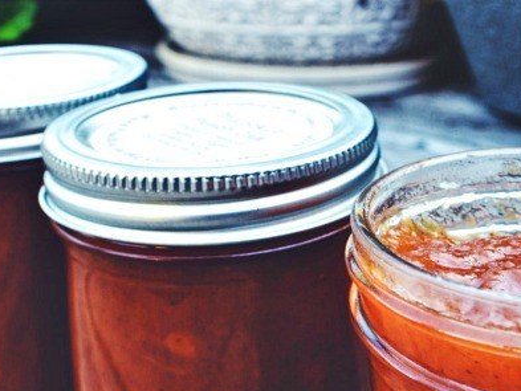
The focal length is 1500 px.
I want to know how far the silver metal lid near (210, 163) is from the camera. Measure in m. about 0.300 meters
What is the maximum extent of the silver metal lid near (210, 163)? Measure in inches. about 2.7 inches
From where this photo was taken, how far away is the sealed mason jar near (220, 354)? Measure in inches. about 11.9 inches
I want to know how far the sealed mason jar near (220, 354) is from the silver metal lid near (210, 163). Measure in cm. about 3.8 centimeters
